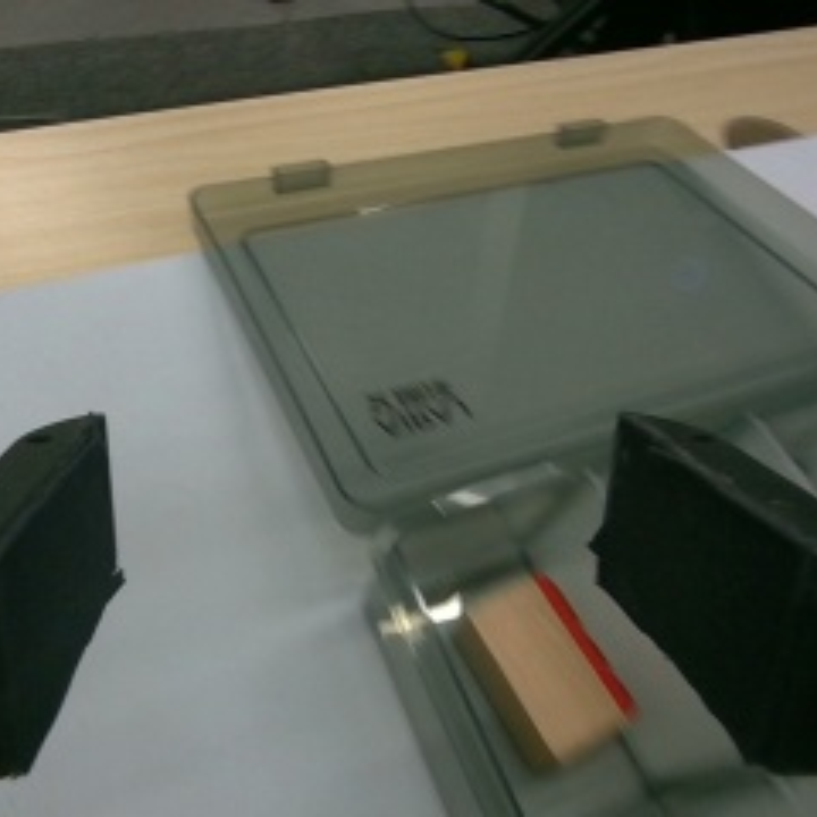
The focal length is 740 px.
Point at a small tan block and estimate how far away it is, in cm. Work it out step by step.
Location: (536, 679)
Edges: (490, 696), (589, 637)
Span in pixels = sqrt((589 - 490)^2 + (696 - 637)^2) = 115 px
Actual span ≈ 2.6 cm
Distance from the camera = focal length * actual span / span in pixels = 740 * 2.6 / 115 = 16.7 cm
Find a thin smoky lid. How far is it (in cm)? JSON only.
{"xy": [553, 308], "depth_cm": 24.7}
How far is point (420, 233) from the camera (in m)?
0.26
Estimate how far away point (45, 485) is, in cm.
8.2
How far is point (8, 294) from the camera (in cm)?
22.0
